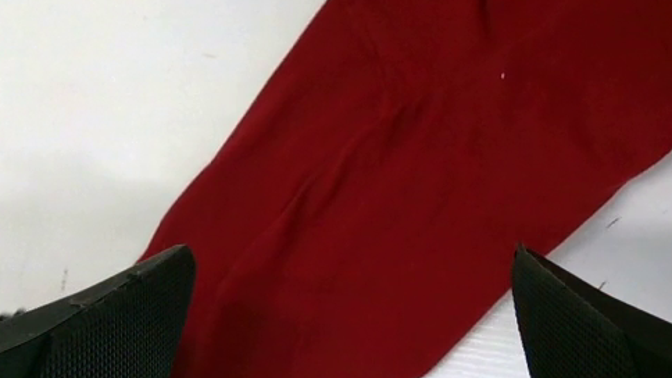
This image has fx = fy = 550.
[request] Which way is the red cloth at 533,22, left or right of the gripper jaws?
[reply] Right
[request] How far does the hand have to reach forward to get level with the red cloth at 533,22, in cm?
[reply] About 18.1cm
